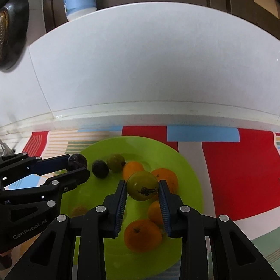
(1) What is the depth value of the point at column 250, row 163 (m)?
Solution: 0.178 m
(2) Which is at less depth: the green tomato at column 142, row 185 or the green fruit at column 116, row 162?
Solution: The green tomato
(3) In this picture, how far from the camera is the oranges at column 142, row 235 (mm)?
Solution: 102 mm
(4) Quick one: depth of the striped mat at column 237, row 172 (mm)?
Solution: 173 mm
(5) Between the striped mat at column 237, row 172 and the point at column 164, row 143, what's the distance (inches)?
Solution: 5.6 in
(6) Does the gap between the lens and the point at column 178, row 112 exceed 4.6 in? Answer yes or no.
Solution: Yes
